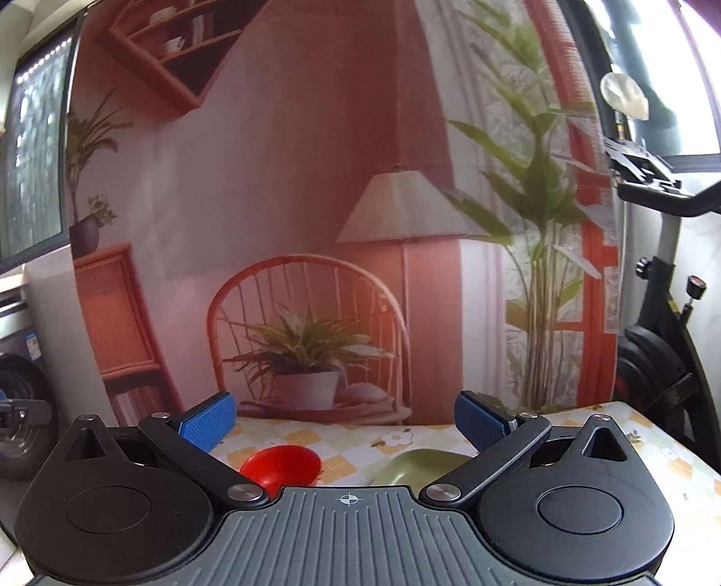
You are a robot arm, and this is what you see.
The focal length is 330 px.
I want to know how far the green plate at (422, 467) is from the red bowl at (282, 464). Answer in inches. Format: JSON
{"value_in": 8}
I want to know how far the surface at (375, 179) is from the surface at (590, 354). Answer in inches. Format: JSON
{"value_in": 23}
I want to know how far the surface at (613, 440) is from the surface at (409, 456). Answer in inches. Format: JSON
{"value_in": 17}
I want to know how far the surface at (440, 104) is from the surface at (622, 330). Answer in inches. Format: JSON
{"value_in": 29}
